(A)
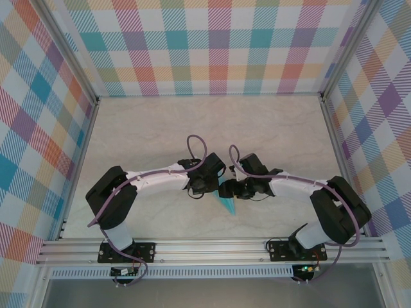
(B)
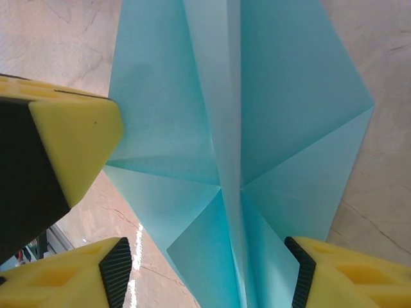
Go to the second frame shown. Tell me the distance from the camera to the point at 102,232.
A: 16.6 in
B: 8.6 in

B

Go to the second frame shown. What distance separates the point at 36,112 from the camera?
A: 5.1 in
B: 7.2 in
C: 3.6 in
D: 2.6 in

D

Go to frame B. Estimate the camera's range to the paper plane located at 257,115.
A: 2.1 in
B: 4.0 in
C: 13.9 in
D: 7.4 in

B

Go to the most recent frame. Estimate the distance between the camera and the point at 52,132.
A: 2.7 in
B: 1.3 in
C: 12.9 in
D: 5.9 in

A

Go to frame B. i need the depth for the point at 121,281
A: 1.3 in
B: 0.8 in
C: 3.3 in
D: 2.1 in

C

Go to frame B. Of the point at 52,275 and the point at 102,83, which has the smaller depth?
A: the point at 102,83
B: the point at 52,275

B

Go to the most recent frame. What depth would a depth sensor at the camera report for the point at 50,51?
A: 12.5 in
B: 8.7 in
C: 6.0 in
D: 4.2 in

B

